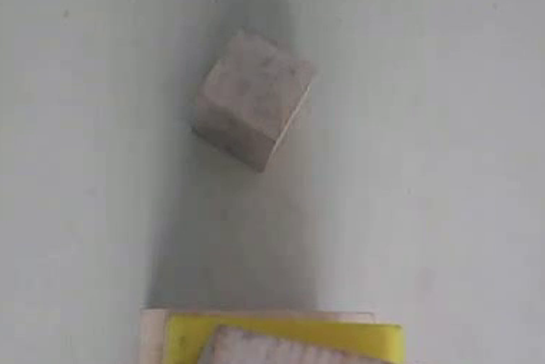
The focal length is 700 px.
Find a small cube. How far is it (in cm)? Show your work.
Position in the image: (256, 88)
Endpoints: (222, 147), (277, 47)
Span in pixels = √((277 - 222)² + (147 - 47)²) = 114 px
Physical span ≈ 5.2 cm
Distance from the camera = focal length × physical span / span in pixels = 700 × 5.2 / 114 = 31.9 cm
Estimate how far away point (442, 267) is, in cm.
35.1
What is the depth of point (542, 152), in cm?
37.8
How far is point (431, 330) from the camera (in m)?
0.34
